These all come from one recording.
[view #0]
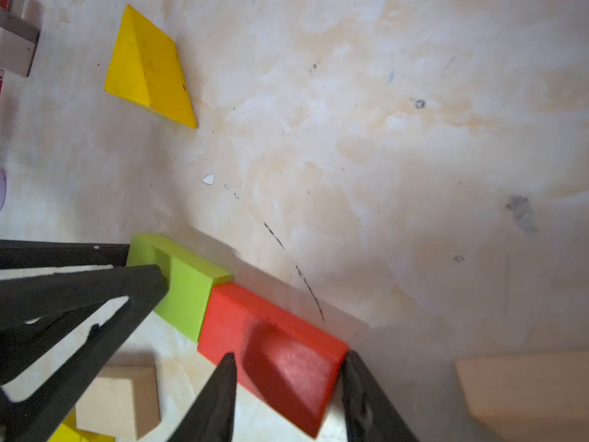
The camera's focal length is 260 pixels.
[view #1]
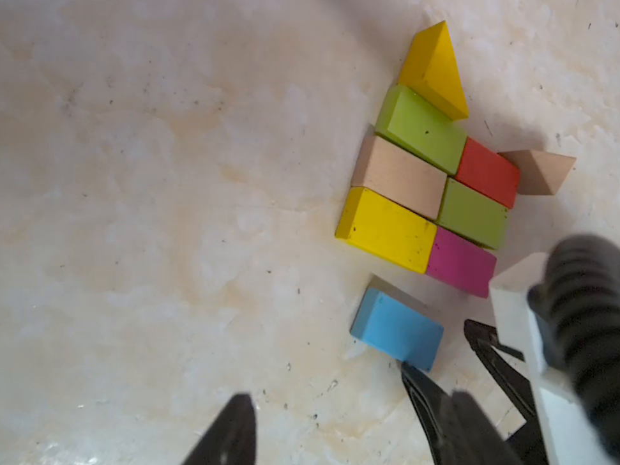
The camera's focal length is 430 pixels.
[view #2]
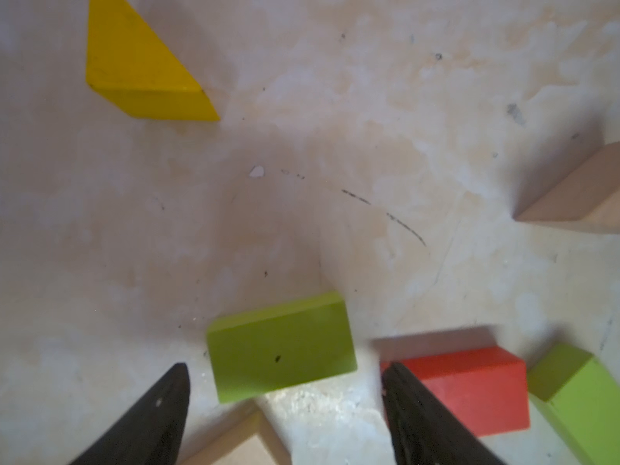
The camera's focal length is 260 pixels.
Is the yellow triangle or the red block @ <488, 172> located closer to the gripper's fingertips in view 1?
yellow triangle

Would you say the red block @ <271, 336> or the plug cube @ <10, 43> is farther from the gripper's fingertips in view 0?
plug cube

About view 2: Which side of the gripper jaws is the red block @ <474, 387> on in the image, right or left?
right

